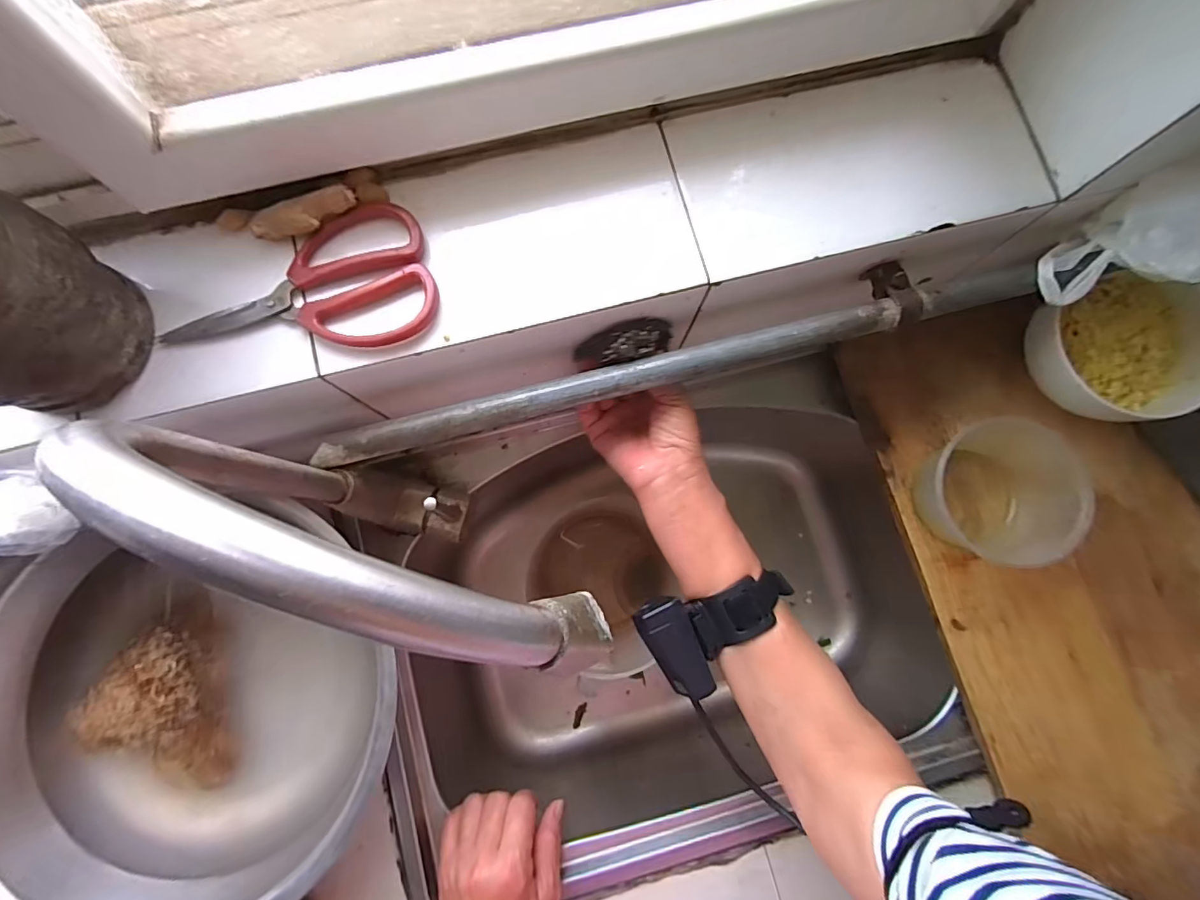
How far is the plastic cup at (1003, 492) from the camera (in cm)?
42.3
